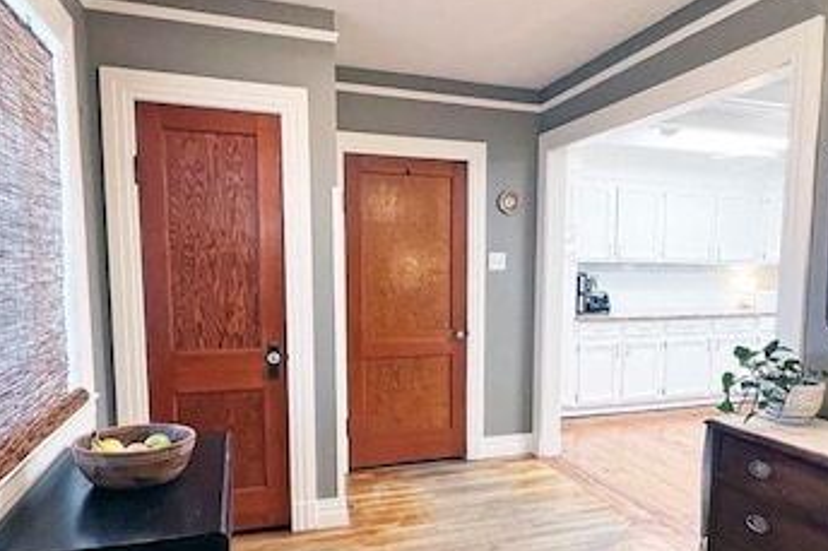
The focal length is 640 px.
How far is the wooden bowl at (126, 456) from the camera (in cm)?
176.3
